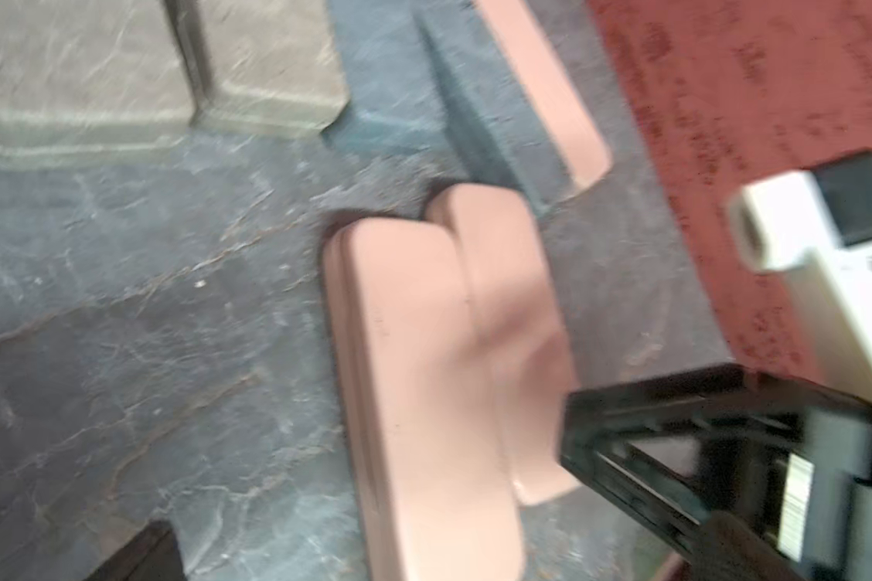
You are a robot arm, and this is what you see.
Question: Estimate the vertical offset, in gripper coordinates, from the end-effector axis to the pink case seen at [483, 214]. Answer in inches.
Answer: The gripper should go 1.3 inches down.

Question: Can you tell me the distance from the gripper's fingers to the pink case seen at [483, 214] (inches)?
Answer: Close to 8.6 inches.

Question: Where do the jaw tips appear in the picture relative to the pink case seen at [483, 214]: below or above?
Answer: In the picture, the jaw tips are below the pink case seen at [483, 214].

